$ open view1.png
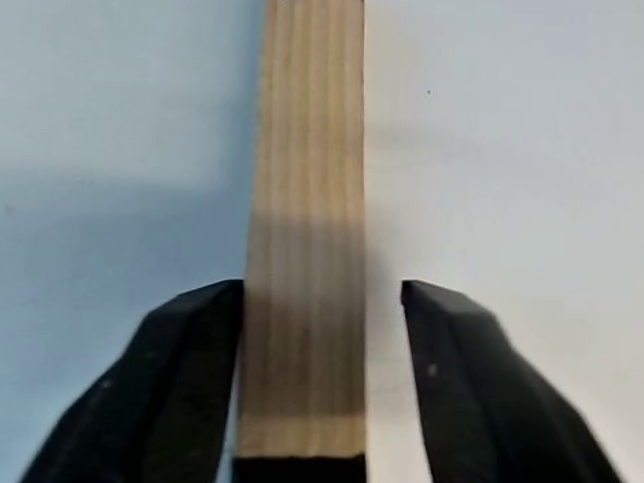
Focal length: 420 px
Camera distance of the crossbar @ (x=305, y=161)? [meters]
about 0.107 m
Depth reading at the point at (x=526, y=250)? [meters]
about 0.117 m
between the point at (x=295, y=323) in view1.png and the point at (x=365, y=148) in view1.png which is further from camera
the point at (x=365, y=148) in view1.png
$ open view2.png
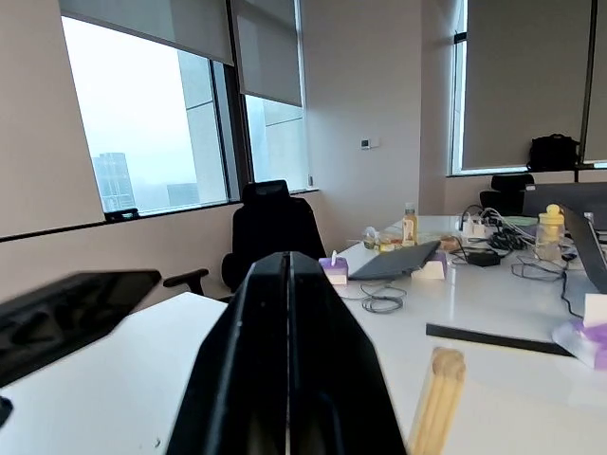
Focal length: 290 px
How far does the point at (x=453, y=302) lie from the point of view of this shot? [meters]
about 0.745 m
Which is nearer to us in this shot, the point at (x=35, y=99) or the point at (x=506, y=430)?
the point at (x=506, y=430)
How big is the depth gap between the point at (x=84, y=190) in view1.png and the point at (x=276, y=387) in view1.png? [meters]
about 0.023 m
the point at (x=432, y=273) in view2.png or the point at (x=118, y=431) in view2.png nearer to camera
the point at (x=118, y=431) in view2.png
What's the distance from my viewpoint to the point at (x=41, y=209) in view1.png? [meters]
about 0.108 m
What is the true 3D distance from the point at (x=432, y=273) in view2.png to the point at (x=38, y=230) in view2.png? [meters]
about 1.447 m
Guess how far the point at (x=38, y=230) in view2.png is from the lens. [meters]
about 1.117 m
